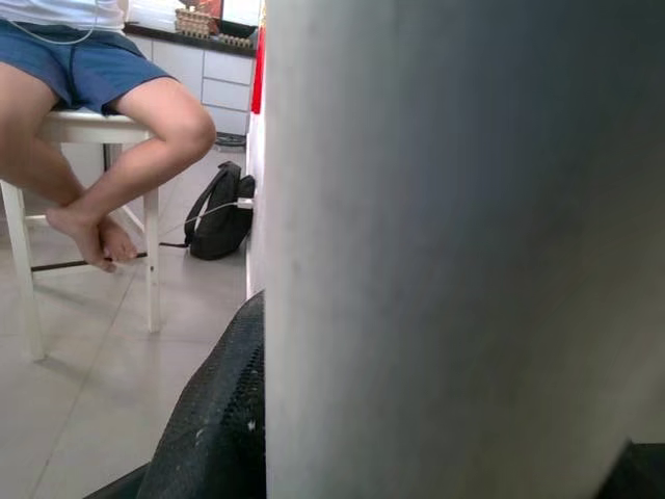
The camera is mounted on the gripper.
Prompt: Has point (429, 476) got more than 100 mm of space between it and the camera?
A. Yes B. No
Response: B

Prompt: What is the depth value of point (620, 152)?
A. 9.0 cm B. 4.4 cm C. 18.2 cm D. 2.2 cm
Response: B

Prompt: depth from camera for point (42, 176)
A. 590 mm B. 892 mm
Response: B

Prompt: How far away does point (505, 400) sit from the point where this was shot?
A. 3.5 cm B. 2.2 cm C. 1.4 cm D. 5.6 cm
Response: D

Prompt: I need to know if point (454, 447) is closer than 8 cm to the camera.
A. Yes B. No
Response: A

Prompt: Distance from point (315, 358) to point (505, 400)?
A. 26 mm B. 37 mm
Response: A

